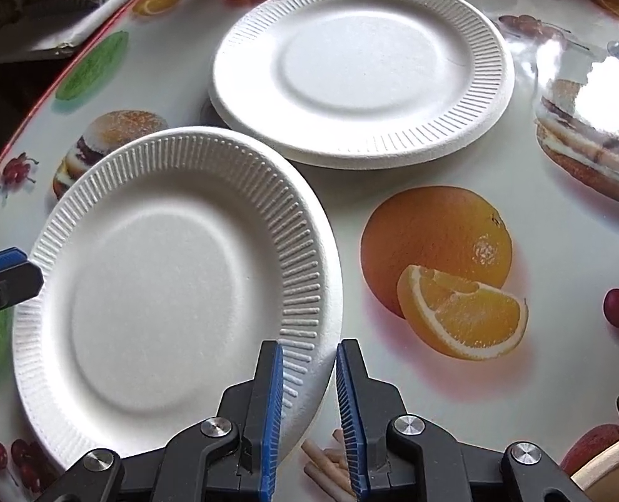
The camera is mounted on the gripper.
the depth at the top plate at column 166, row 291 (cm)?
16 cm

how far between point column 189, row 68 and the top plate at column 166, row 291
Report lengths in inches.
7 in

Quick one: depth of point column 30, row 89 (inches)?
30 in

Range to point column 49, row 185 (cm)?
23 cm

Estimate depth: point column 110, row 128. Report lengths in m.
0.24 m

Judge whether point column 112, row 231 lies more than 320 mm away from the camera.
no

